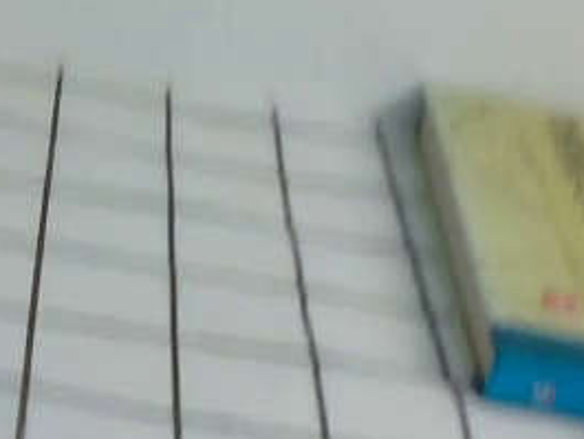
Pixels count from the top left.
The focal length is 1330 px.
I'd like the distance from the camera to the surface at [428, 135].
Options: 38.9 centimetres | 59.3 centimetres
59.3 centimetres
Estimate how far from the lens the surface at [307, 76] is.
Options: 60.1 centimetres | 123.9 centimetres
60.1 centimetres
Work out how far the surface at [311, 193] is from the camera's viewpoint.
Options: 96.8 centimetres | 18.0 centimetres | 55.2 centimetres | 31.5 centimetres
55.2 centimetres
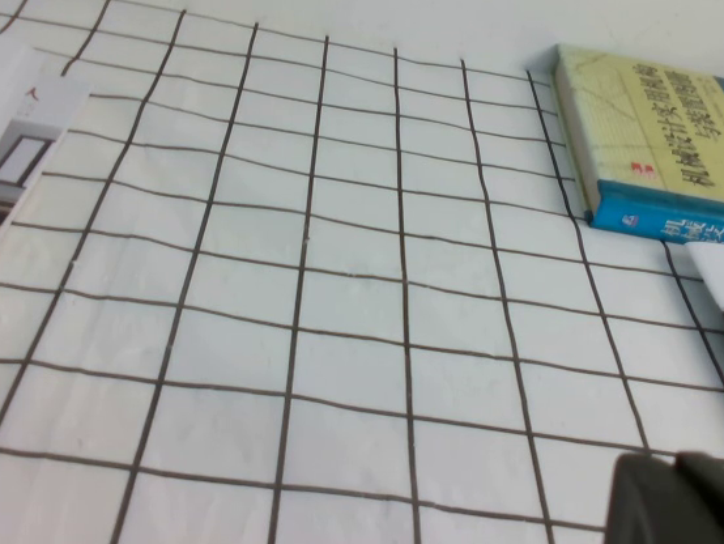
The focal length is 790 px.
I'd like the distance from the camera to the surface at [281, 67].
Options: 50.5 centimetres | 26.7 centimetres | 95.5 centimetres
50.5 centimetres
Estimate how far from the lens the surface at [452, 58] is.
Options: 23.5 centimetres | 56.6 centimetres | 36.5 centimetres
56.6 centimetres
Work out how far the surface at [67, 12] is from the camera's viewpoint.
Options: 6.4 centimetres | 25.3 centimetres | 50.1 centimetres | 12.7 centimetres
50.1 centimetres
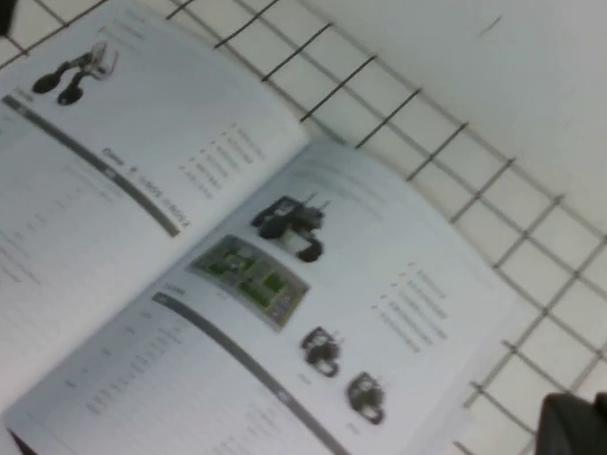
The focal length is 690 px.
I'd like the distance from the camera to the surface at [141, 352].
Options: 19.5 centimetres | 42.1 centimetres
42.1 centimetres
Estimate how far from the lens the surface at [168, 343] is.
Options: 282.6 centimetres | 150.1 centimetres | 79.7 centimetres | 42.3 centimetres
42.3 centimetres
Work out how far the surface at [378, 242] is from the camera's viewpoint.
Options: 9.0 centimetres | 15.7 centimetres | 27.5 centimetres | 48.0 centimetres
48.0 centimetres
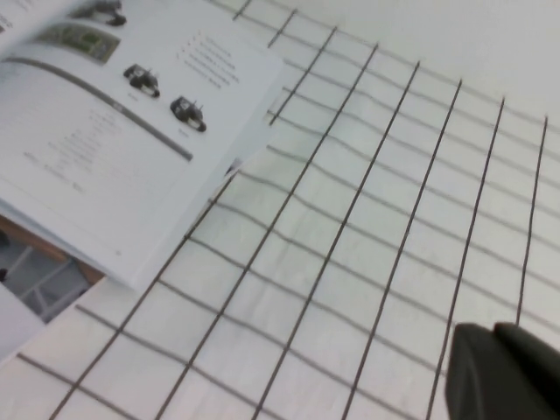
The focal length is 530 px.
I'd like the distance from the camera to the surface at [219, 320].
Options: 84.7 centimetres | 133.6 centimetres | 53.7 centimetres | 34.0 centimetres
34.0 centimetres
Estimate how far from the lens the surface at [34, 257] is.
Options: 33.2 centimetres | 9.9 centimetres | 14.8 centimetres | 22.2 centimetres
33.2 centimetres
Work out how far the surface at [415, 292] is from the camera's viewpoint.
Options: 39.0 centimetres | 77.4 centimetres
39.0 centimetres
